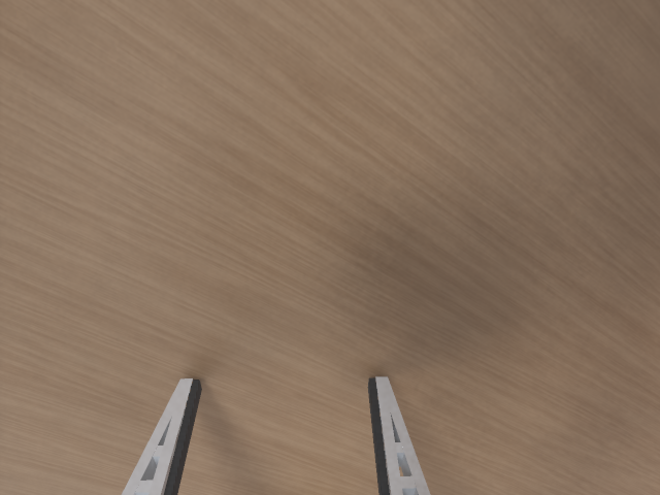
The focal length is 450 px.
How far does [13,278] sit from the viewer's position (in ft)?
0.38

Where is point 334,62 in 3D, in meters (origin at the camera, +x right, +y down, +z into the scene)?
(0.001, -0.035, 0.086)

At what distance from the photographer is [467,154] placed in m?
0.10

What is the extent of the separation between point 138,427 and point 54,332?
0.05 meters

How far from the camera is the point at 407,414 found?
156mm

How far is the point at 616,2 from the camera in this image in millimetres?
81

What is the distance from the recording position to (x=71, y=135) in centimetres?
9.3

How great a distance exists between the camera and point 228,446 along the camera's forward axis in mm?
165

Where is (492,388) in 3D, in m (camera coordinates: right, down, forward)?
(0.053, 0.046, 0.149)

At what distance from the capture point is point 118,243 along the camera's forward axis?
0.359 feet

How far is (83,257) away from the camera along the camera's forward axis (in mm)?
112

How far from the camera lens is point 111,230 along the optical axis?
107mm

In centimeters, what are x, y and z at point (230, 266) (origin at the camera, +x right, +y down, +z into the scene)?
(-2.5, 0.5, 11.5)
